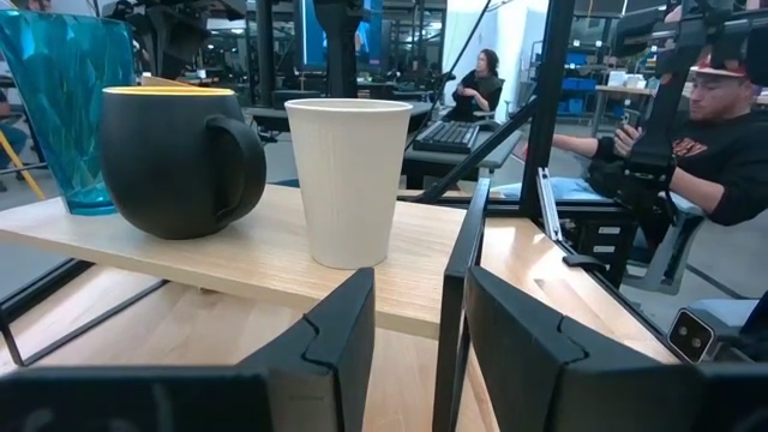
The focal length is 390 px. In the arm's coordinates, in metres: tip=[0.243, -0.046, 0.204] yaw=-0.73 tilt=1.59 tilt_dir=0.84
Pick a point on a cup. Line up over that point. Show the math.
Cup: pixel (348, 131)
Going straight down, the gripper lands: below the image
Error right in the image ≈ -0.033 m
Error up in the image ≈ 0.124 m
Image right, in the arm's axes = (cos(yaw), sin(yaw)) = (cos(-0.73), sin(-0.73)) = (0.745, -0.667)
Image up, in the arm's axes = (-sin(yaw), cos(yaw)) = (0.667, 0.745)
Move = error right × image right + error up × image up = -0.033 × (0.745, -0.667) + 0.124 × (0.667, 0.745) = (0.058, 0.114) m
New position = tip + move = (0.243, -0.046) + (0.058, 0.114) = (0.301, 0.068) m
Length of the move = √(0.058² + 0.114²) = 0.128 m
Lined up before moving (within 0.02 m)? 0.128 ≥ 0.02, so no
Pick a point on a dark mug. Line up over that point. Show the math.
Dark mug: pixel (183, 150)
Going straight down, the gripper lands: below the image
Error right in the image ≈ -0.144 m
Error up in the image ≈ 0.154 m
Image right, in the arm's axes = (cos(yaw), sin(yaw)) = (cos(-0.73), sin(-0.73)) = (0.745, -0.667)
Image up, in the arm's axes = (-sin(yaw), cos(yaw)) = (0.667, 0.745)
Move = error right × image right + error up × image up = -0.144 × (0.745, -0.667) + 0.154 × (0.667, 0.745) = (-0.005, 0.211) m
New position = tip + move = (0.243, -0.046) + (-0.005, 0.211) = (0.238, 0.165) m
Length of the move = √((-0.005)² + 0.211²) = 0.211 m
Lined up before moving (within 0.02 m)? 0.211 ≥ 0.02, so no
